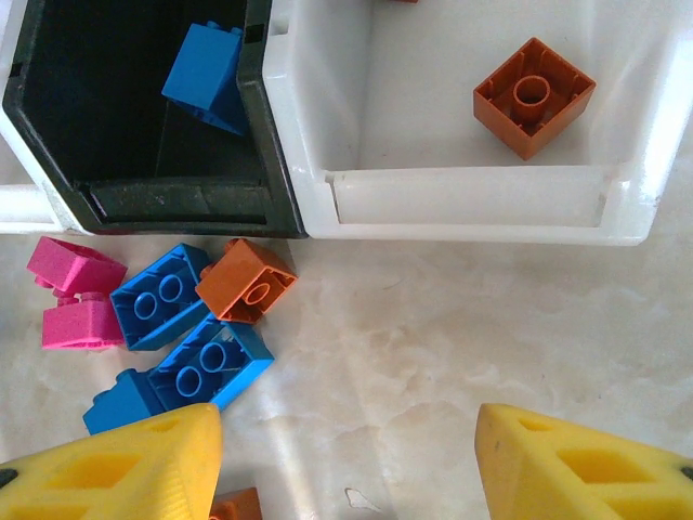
**Question:** Pulling a blind down over this picture from the top, which disappears first: the blue brick at pixel (131, 401) or the blue lego at pixel (157, 306)?
[A] the blue brick [B] the blue lego
**Answer:** B

**Question:** Hand placement for shoving the blue lego at pixel (157, 306) away from the gripper: right or left side of it, from the camera's view?
[A] right [B] left
**Answer:** A

**Question:** If you stood where the camera is, facing the same way, which way, left or right, would you turn your head to look straight at the blue lego at pixel (157, 306)?
[A] left [B] right
**Answer:** A

**Question:** Which direction, right or left, do you sweep the blue brick at pixel (131, 401) to get it farther from the gripper, as the camera sees it?
[A] left [B] right
**Answer:** A

